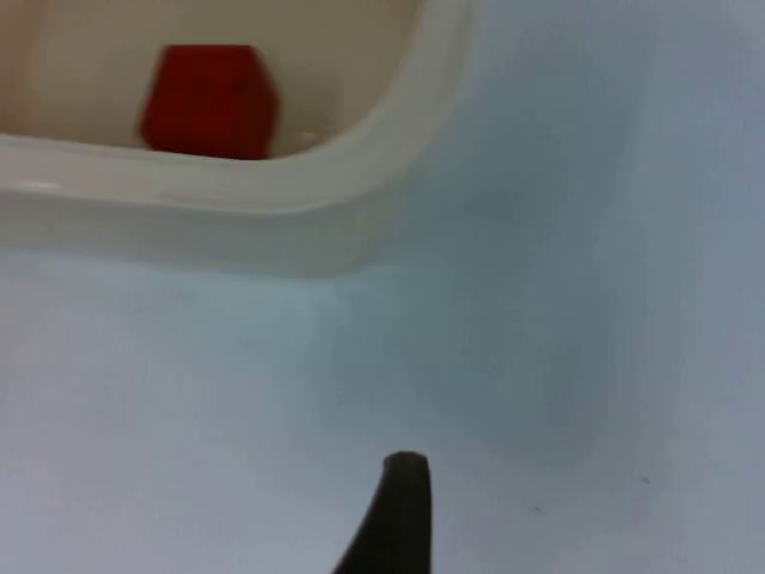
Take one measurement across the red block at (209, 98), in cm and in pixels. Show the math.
True size ≈ 7.3 cm
Edge pixels: (150, 92), (278, 106)
Size in pixels = √((278 − 150)² + (106 − 92)²) = 129 px
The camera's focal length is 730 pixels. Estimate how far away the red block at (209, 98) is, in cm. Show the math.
Depth = focal length × true size ÷ size in pixels = 730 × 7.3 ÷ 129 = 41.3 cm
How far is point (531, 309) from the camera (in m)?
0.394
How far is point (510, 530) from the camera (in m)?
0.363
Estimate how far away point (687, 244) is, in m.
0.403
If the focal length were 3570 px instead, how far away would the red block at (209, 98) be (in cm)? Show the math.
Depth = focal length × true size ÷ size in pixels = 3570 × 7.3 ÷ 129 = 202.0 cm
